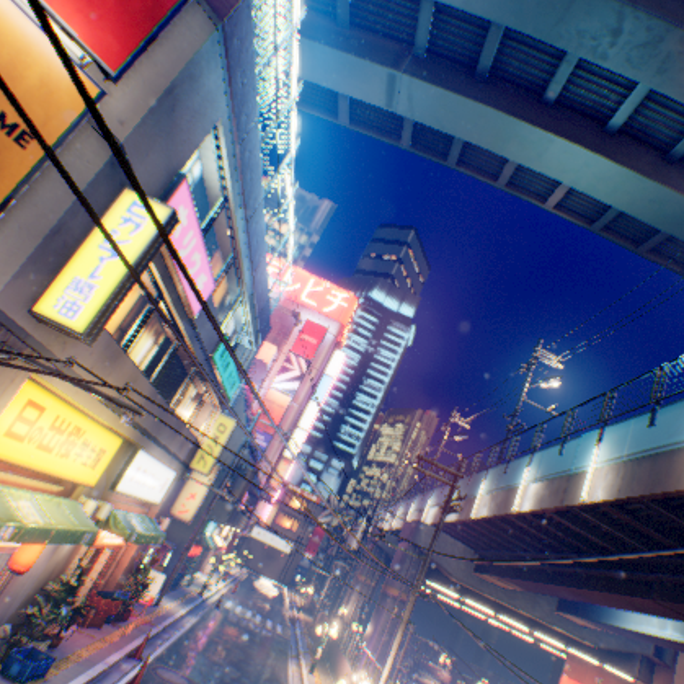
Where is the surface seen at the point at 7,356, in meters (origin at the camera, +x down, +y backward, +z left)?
(0.22, -7.50, 4.64)

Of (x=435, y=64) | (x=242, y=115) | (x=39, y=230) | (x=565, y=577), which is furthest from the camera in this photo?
(x=435, y=64)

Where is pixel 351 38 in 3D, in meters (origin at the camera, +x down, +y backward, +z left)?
(-12.99, -22.74, -0.47)

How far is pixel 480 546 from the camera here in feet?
101

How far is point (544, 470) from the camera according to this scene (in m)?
18.9

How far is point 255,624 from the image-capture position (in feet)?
105

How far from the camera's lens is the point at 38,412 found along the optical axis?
9.46 meters

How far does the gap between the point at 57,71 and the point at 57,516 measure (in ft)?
27.7

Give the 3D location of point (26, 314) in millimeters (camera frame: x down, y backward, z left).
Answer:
(-390, -7818, 4552)

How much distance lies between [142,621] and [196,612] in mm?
7909

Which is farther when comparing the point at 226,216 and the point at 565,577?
the point at 565,577

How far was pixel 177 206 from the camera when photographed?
33.9ft

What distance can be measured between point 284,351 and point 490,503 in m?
38.7

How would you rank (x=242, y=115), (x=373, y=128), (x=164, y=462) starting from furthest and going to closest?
1. (x=373, y=128)
2. (x=164, y=462)
3. (x=242, y=115)

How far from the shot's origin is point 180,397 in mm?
16799

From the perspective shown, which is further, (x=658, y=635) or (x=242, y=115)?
(x=658, y=635)

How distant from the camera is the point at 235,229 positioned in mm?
14537

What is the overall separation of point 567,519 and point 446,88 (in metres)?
17.6

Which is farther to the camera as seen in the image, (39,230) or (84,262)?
(84,262)

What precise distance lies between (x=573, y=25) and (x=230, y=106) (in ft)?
43.2

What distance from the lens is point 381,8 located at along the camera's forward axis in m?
21.7

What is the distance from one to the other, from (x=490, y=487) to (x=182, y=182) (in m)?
19.7

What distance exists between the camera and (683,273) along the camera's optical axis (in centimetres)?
2615
